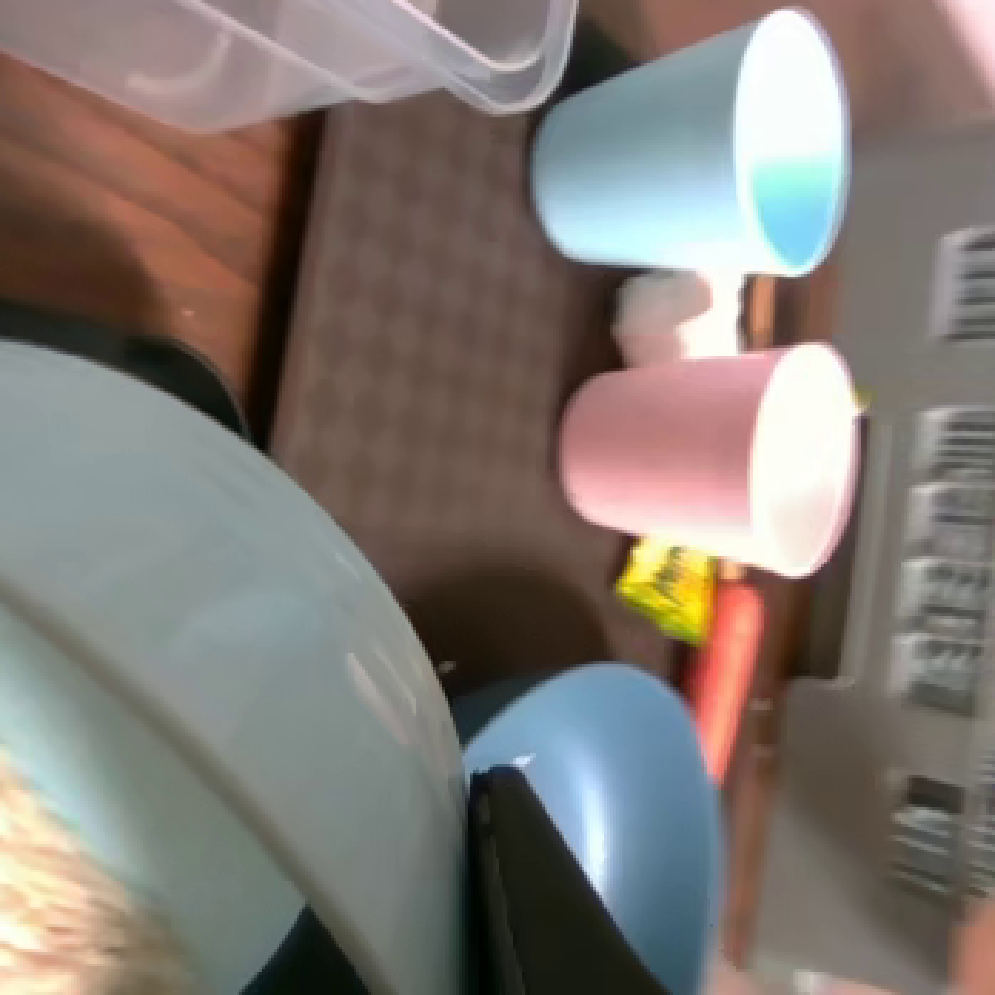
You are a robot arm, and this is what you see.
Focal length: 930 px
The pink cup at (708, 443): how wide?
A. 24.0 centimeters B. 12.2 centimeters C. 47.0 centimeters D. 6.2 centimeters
D
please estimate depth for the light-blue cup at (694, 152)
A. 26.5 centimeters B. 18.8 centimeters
A
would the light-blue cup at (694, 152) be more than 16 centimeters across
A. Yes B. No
B
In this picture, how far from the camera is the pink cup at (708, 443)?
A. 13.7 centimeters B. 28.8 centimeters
B
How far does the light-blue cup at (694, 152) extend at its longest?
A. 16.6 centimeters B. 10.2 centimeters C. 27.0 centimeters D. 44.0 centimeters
B
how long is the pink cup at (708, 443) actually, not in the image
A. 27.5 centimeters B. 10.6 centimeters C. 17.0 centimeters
B
